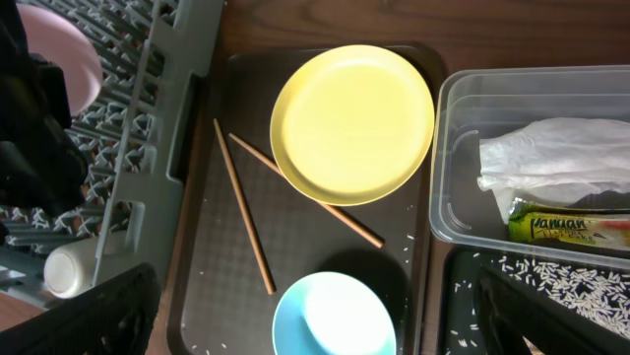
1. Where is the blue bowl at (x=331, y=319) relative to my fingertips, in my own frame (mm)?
Right by 19 mm, down by 208 mm, forward by 174 mm
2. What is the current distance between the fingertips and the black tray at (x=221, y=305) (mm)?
338 mm
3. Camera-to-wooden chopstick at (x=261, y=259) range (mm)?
378 mm
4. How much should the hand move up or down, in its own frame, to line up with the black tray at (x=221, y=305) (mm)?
Down by 234 mm
